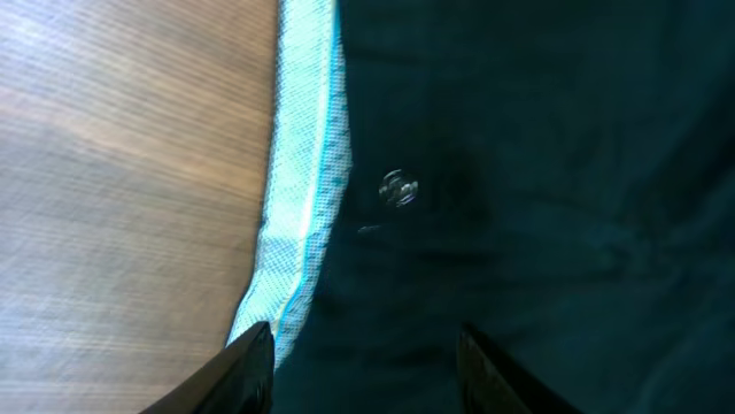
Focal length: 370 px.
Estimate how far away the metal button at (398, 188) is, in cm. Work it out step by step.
True size ≈ 1.7 cm
Endpoints: (386, 204), (408, 176)
Apparent size = √((408 - 386)² + (204 - 176)²) = 36 px
Distance from the camera = focal length · true size / apparent size = 370 · 1.7 / 36 = 17.5 cm
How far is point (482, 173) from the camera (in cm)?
19.0
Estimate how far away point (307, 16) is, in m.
0.15
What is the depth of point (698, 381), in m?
0.29
